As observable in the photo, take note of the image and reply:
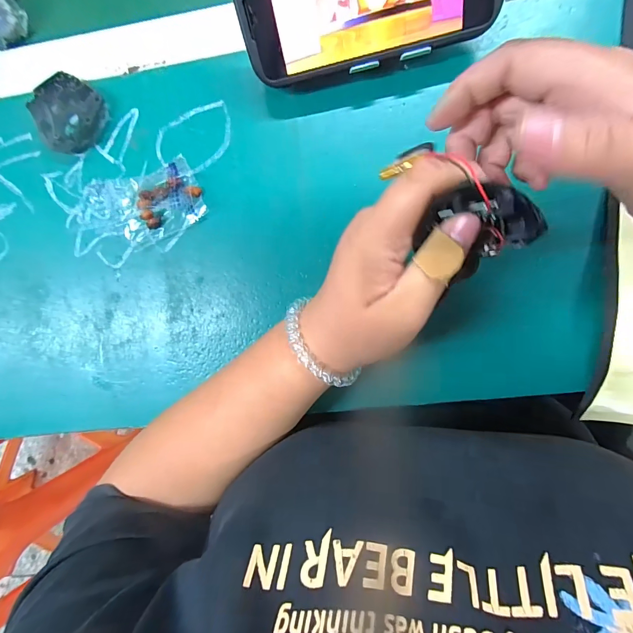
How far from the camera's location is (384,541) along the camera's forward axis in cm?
16.5

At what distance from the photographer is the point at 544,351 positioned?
27.4cm

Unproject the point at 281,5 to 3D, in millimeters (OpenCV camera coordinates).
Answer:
(-23, -210, 237)

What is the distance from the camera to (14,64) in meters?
0.314

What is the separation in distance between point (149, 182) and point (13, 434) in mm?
268

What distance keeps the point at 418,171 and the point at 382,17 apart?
17.4 cm

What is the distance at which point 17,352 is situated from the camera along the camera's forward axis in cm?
31.3

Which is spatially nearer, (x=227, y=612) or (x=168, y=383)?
(x=227, y=612)

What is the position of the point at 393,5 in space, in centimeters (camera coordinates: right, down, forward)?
(5.2, -21.0, 23.7)

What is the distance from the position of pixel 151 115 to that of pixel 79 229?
11.5 cm

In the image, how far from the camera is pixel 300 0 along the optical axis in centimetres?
23.5

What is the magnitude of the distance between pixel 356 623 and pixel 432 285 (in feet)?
0.475

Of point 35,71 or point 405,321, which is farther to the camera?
point 35,71

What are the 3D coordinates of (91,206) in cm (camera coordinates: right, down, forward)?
(-19.3, -9.5, 30.3)

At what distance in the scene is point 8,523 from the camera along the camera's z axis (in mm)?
687

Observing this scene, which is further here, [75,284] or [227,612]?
[75,284]

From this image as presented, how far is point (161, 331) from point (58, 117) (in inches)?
7.89

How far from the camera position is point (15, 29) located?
0.995 feet

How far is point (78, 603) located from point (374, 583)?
0.142 metres

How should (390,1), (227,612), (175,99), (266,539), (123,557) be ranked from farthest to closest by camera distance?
(175,99) → (390,1) → (123,557) → (266,539) → (227,612)

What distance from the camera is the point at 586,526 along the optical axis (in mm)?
160

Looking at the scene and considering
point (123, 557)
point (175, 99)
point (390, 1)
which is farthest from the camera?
point (175, 99)

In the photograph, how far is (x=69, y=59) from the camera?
308mm
